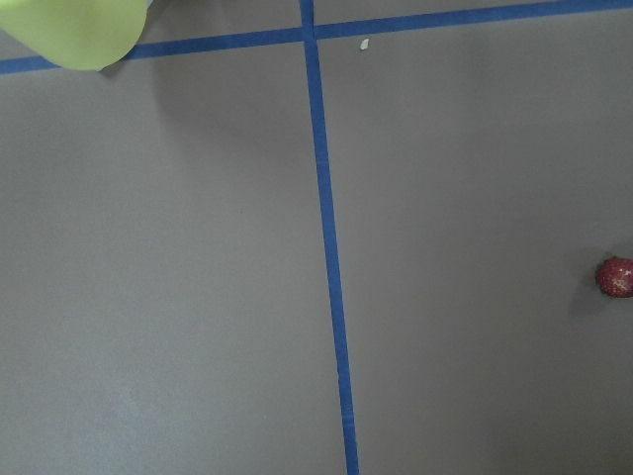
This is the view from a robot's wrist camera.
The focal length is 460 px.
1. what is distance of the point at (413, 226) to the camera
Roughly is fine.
36cm
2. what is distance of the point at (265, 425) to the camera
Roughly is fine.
38cm
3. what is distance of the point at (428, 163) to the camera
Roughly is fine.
35cm
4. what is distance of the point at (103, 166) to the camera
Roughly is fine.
35cm
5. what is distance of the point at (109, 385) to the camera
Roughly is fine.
37cm
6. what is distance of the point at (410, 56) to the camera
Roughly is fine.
34cm
